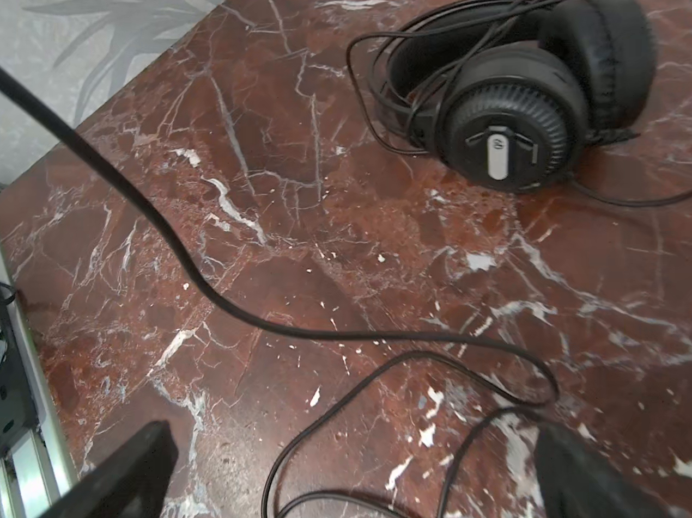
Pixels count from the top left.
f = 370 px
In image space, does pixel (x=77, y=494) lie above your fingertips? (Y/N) N.
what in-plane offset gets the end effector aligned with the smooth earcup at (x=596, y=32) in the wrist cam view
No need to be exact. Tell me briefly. Move the gripper 0.16 m to the right and 0.09 m up.
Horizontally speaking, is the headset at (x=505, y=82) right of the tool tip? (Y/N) Y
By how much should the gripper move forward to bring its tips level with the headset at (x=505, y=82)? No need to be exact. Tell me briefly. Looks like 0.19 m.
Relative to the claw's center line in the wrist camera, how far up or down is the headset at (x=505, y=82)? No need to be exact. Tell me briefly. Should be 0.06 m up.
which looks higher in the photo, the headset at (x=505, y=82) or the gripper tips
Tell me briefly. The headset at (x=505, y=82) is higher in the photo.
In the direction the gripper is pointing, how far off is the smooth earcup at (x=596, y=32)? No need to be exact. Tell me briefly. Something like 0.20 m.
